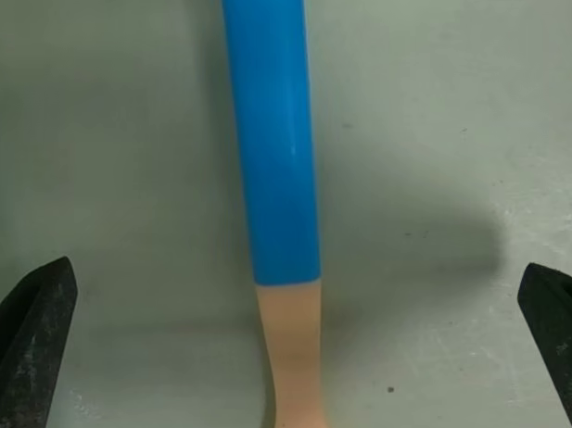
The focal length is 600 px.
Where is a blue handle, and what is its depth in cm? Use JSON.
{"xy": [249, 11], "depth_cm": 10.3}
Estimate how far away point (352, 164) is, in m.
0.130
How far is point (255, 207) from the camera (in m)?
0.119
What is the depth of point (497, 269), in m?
0.137
